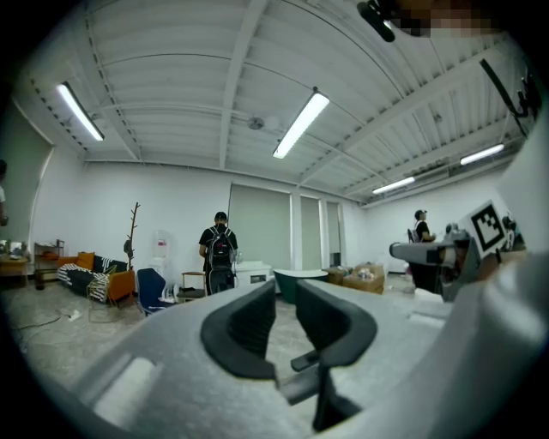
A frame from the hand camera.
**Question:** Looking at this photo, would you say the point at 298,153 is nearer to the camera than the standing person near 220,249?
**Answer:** no

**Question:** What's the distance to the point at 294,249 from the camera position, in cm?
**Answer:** 302.2 cm

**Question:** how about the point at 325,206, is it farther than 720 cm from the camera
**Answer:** no

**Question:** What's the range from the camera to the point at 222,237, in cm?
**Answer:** 153.6 cm

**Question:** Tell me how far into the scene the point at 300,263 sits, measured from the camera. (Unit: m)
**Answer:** 2.984 m

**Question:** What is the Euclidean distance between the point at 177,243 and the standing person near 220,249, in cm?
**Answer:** 128.5 cm

